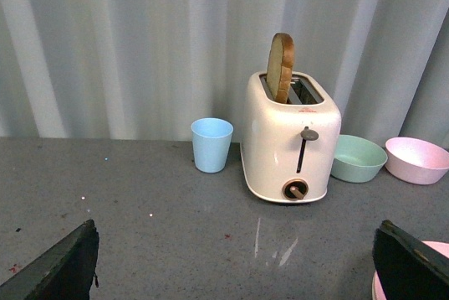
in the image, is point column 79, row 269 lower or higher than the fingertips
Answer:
Point column 79, row 269 is lower in the image.
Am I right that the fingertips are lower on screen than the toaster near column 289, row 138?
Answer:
Yes.
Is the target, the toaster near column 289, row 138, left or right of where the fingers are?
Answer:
Easy: right.
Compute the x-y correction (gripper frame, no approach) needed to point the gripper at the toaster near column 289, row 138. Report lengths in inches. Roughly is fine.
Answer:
Move the gripper 5 inches right and 6 inches down.
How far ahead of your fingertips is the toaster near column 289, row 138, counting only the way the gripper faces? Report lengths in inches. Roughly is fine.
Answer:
Something like 14 inches.
